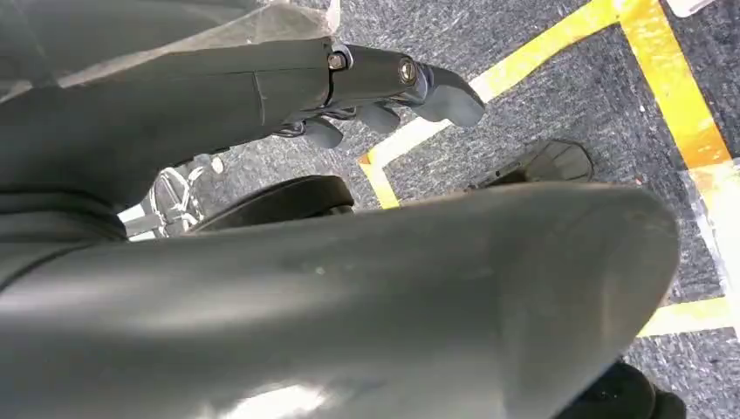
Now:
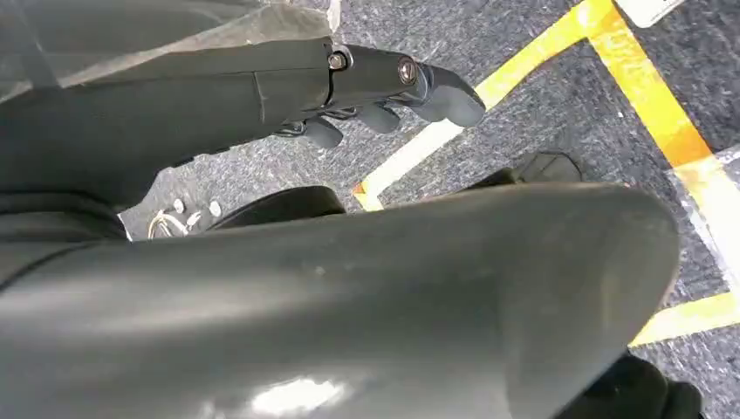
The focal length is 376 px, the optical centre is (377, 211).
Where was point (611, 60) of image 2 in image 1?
[641, 50]
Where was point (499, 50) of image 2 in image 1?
[524, 27]
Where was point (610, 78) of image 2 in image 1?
[637, 68]
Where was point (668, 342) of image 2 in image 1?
[655, 338]
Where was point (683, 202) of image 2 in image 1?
[693, 205]
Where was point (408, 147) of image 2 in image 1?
[416, 123]
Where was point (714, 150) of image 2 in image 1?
[733, 155]
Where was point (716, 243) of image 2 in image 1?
[719, 249]
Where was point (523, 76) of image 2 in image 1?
[545, 58]
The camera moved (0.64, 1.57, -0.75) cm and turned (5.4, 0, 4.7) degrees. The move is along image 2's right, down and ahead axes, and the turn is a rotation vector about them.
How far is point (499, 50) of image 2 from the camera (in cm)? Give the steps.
Match in image 1: (524, 27)
Lens distortion: small
With the camera's turn undone = (524, 27) rotated by (-5.4, 0, -4.7) degrees = (504, 58)
Disparity in y = 58 - 50 = 8 px, too small to triangulate
Depth by eye ~ 61.2 cm
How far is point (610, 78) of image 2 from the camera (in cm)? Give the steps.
Match in image 1: (637, 68)
Lens distortion: small
With the camera's turn undone = (637, 68) rotated by (-5.4, 0, -4.7) degrees = (618, 87)
Disparity in y = 87 - 78 = 9 px, too small to triangulate
Depth by eye ~ 53.7 cm
